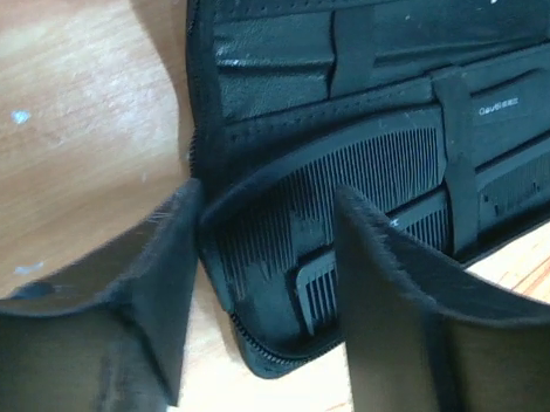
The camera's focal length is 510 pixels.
the black case at pixel (399, 66) horizontal side vs hand	Right.
gripper advance to level with the black case at pixel (399, 66)	6 centimeters.
